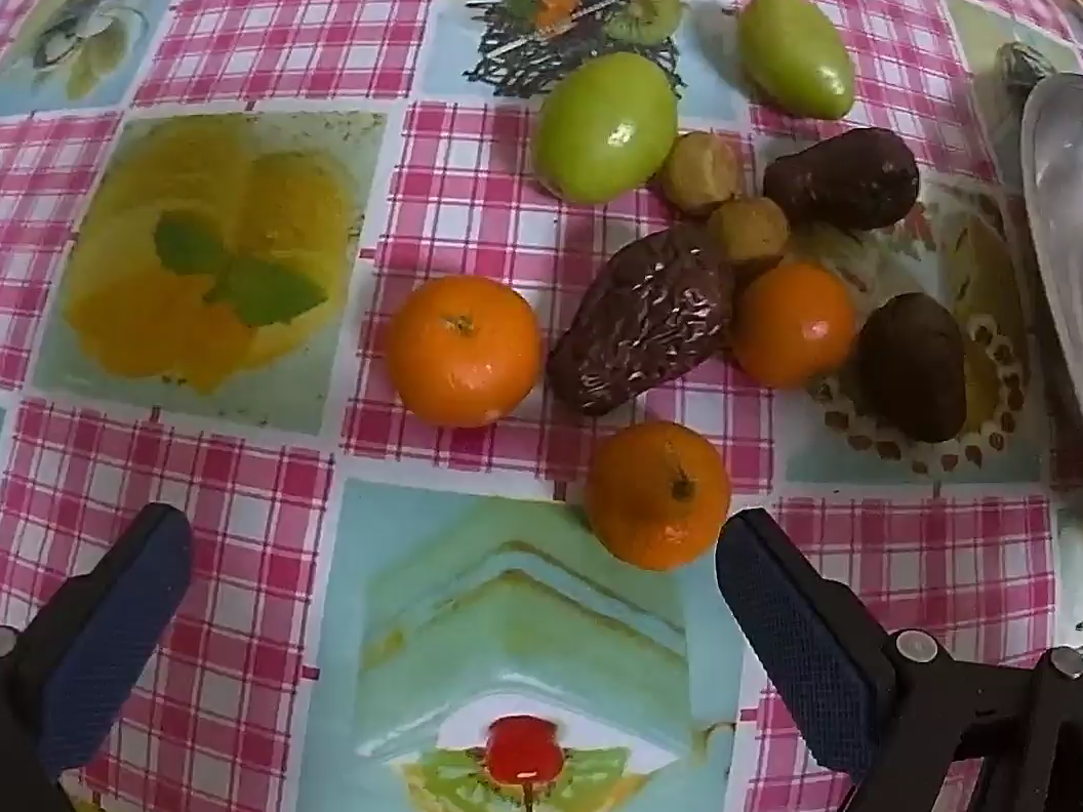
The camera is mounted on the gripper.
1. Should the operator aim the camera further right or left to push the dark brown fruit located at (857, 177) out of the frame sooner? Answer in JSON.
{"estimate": "left"}
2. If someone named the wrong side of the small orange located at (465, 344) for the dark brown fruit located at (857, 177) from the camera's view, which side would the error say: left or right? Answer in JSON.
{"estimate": "left"}
